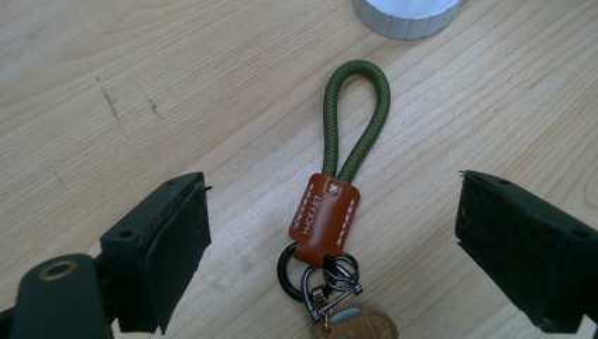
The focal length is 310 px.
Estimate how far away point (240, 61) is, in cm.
17.2
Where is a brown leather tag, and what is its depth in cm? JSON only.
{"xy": [320, 225], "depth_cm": 13.6}
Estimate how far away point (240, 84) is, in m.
0.17
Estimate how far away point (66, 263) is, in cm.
6.2
